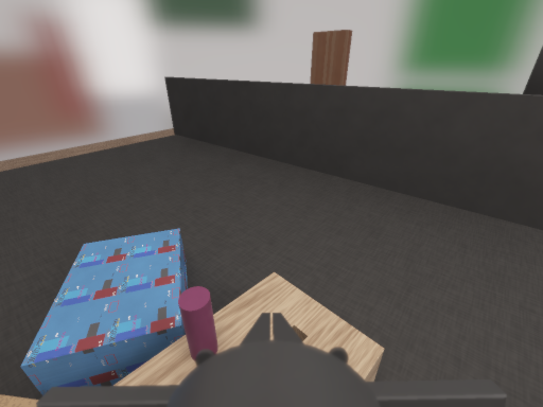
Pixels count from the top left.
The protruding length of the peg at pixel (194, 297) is 2.4 inches.
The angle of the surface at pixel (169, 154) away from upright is 90°.
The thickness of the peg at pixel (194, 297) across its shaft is 0.9 inches.
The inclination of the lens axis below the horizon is 28°.
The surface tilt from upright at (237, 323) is 90°.
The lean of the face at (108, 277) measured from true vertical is 90°.
